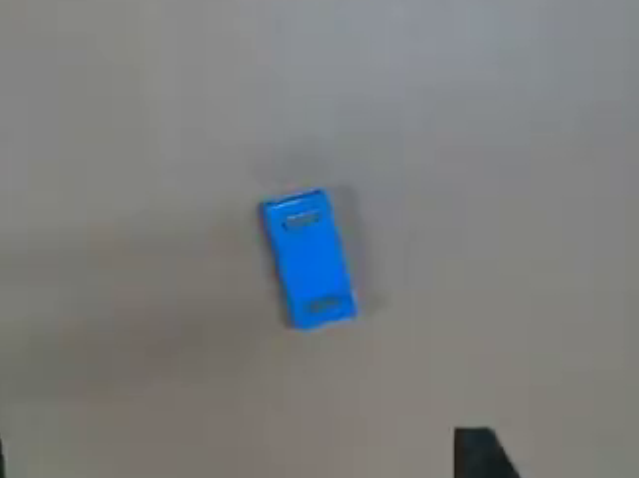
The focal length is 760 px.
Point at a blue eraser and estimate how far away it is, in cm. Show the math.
Position in the image: (299, 223)
Opposite edges: (292, 194), (326, 324)
Size in pixels = sqrt((326 - 292)^2 + (324 - 194)^2) = 134 px
Real size: about 11.1 cm
Depth = focal length * real size / size in pixels = 760 * 11.1 / 134 = 63.0 cm
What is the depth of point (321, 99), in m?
0.643
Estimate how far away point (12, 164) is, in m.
0.652
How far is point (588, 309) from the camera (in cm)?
65.4
